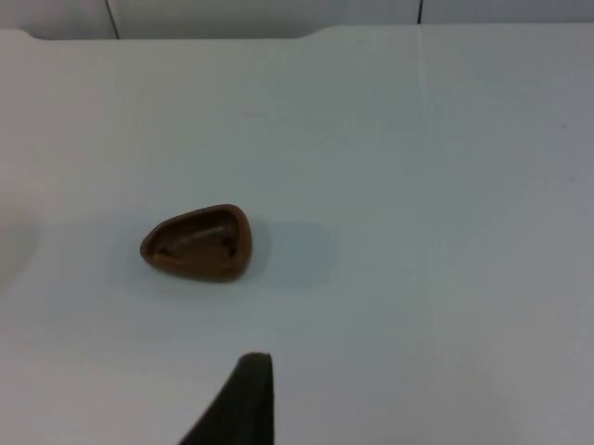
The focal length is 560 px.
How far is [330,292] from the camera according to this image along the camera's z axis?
0.469m

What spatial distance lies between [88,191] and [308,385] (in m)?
0.302

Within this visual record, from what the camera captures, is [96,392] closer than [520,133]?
Yes

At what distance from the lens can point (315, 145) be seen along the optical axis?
59.0 cm

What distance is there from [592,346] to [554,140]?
0.236m

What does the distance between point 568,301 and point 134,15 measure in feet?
2.042

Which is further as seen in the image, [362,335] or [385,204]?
[385,204]

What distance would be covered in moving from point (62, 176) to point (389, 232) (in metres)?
0.333

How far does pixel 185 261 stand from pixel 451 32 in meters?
0.460

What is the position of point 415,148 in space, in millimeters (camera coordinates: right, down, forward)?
(121, -92, 577)

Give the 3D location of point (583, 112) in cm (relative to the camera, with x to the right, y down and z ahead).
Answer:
(30.0, -13.2, 59.7)

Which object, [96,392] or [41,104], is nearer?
[96,392]

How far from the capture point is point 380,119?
0.611 meters

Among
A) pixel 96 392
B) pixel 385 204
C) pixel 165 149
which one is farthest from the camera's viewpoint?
pixel 165 149

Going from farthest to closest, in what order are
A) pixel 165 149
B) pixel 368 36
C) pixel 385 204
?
pixel 368 36
pixel 165 149
pixel 385 204

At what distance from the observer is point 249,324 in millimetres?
454

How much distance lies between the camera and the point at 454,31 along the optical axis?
0.713 m

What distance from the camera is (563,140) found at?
0.571 m

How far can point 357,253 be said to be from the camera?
1.619 ft

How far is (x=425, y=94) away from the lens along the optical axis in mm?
635

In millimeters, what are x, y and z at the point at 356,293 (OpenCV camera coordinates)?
(50, 45, 466)

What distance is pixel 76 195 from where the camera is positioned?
0.561 meters

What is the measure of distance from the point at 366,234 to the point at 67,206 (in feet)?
0.947
